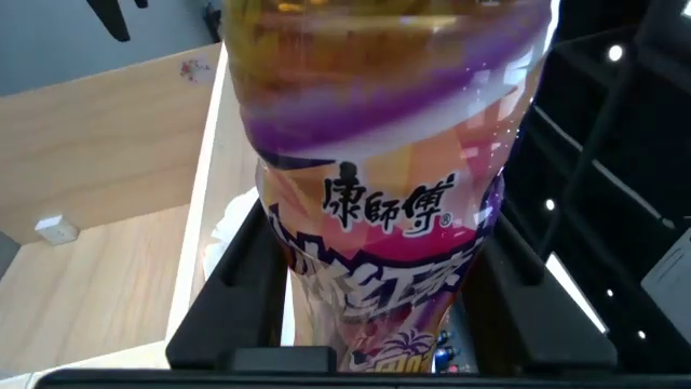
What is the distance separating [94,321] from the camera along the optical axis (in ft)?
3.32

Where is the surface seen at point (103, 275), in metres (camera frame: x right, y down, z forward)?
(-0.778, 0.265, 1.131)

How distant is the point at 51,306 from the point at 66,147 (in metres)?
0.50

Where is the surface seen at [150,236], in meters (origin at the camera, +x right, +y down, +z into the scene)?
(-0.668, 0.149, 1.215)

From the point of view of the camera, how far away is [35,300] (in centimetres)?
111.4

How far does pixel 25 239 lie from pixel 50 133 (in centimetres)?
49.4

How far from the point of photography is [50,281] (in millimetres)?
1161

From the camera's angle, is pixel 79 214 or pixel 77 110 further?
pixel 79 214

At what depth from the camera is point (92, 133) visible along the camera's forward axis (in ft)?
3.36

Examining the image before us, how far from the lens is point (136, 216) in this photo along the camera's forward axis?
1256mm

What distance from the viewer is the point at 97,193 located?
3.808ft

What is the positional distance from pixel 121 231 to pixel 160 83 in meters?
0.60

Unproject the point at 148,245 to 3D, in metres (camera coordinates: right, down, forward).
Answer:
(-0.658, 0.178, 1.183)

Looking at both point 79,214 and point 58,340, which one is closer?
point 58,340

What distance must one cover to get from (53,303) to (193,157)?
2.059 ft

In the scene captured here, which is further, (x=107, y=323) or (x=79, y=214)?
(x=79, y=214)

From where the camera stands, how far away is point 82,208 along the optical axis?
1189 mm

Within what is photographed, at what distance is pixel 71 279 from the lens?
45.07 inches

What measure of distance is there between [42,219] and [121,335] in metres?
0.56

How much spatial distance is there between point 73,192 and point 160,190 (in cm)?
26.1

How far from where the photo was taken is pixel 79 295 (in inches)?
42.95
